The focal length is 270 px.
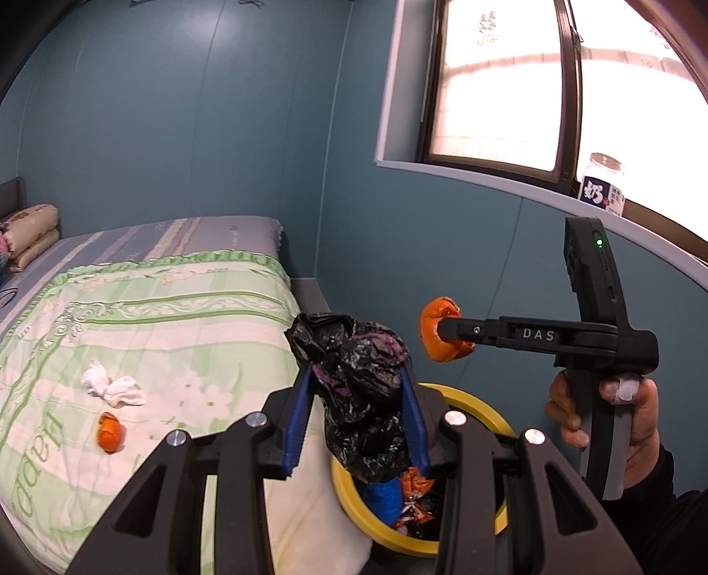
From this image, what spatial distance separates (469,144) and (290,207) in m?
1.25

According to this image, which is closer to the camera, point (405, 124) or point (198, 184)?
point (405, 124)

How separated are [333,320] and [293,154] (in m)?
1.70

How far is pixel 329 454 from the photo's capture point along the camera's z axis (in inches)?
13.57

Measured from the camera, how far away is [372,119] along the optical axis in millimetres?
922

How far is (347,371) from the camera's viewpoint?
0.10m

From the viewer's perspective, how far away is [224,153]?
4.468ft

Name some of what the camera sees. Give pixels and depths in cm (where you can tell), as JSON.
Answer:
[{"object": "crumpled black plastic bag", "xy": [354, 380], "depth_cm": 10.3}, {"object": "yellow-rimmed bin", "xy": [478, 398]}, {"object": "bed", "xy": [155, 309], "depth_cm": 53.2}, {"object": "smaller orange peel", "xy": [109, 433]}, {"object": "wadded white tissue", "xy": [113, 389]}]

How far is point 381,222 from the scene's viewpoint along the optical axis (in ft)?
3.02

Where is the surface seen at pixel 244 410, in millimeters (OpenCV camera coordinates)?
(-157, 157, 346)

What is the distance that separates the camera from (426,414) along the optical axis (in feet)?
0.26

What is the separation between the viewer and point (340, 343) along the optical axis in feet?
0.38

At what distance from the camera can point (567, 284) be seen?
1.034ft

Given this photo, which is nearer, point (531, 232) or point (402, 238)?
point (531, 232)

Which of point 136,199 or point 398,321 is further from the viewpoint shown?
point 136,199

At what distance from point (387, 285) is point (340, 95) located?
4.118 ft

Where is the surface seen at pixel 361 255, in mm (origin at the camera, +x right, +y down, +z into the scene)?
(31, -184, 1114)

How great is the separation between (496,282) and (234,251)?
87.3 cm
